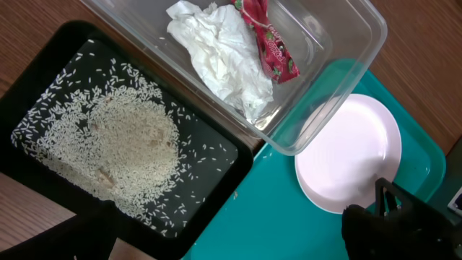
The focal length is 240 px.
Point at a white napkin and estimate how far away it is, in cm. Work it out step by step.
Pixel: (212, 32)
Endpoints: (197, 74), (253, 34)
Apparent span = sqrt((253 - 197)^2 + (74 - 34)^2) = 69 px
Physical span: about 8.8 cm
Distance = focal length * physical span / apparent span = 240 * 8.8 / 69 = 30.6 cm
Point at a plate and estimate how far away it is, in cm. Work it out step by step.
Pixel: (350, 156)
Endpoints: (313, 203), (391, 115)
Apparent span = sqrt((391 - 313)^2 + (203 - 115)^2) = 118 px
Physical span: about 18.7 cm
Distance = focal length * physical span / apparent span = 240 * 18.7 / 118 = 38.0 cm
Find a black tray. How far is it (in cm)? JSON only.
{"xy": [19, 166], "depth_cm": 28.5}
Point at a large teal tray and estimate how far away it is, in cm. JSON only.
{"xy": [268, 224], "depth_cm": 36.6}
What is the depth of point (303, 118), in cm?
30.1
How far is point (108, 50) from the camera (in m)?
0.293
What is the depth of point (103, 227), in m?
0.085
